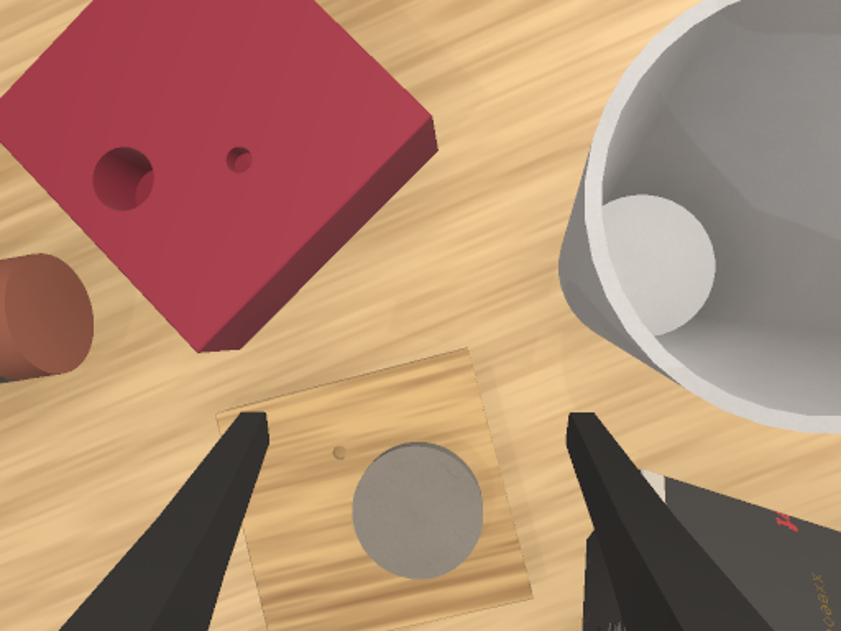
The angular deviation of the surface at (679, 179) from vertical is 6°.
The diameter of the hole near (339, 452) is 0.005m.
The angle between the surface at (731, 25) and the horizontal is 83°.
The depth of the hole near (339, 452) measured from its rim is 0.003m.
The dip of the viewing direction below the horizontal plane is 85°.
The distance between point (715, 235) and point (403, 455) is 0.132m.
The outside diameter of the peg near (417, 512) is 0.045m.
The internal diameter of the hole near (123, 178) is 0.021m.
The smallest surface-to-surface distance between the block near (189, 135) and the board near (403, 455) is 0.021m.
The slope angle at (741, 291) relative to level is 83°.
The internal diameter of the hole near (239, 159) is 0.009m.
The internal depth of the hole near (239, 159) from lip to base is 0.007m.
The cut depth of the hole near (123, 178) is 0.024m.
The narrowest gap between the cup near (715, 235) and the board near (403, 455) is 0.038m.
